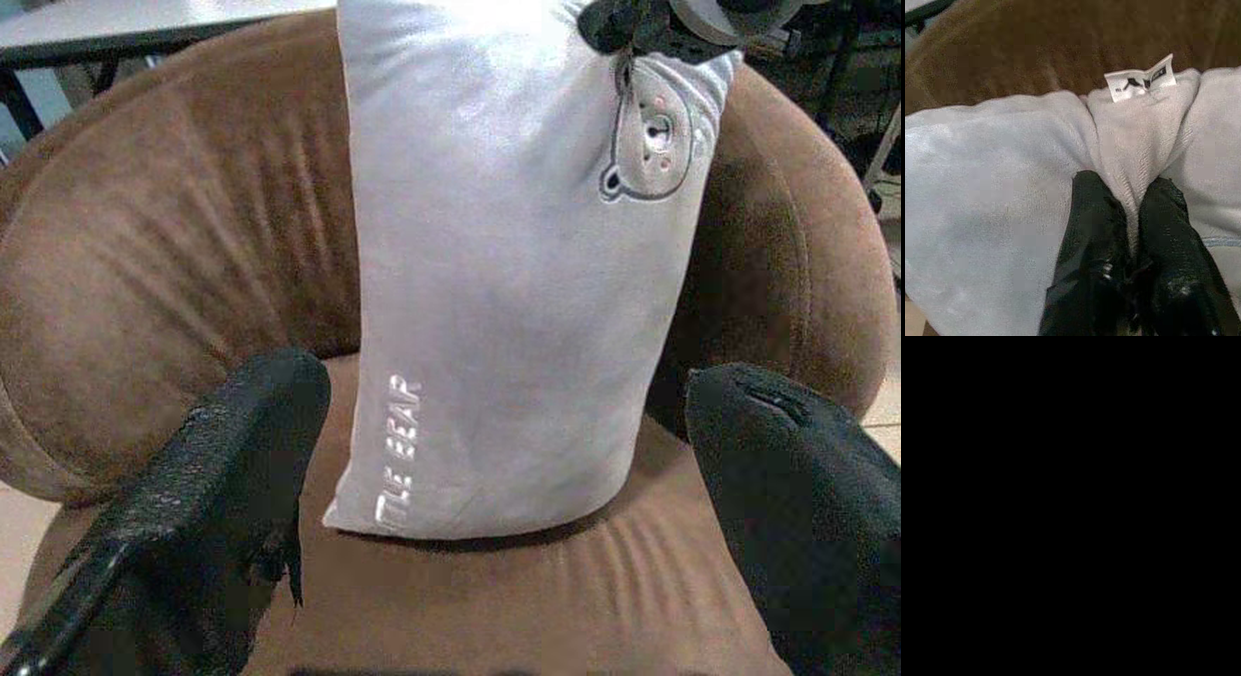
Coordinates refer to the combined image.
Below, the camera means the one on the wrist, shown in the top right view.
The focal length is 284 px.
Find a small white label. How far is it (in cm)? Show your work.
Pixel: (1141, 78)
Opposite edges: (1108, 88), (1172, 69)
Size in the image = sqrt((1172 - 1108)^2 + (88 - 69)^2) = 67 px
Actual size: about 3.3 cm
Depth = focal length * actual size / size in the image = 284 * 3.3 / 67 = 14.0 cm
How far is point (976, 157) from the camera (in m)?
0.115
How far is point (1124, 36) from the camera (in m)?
0.331
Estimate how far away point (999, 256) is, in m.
0.104
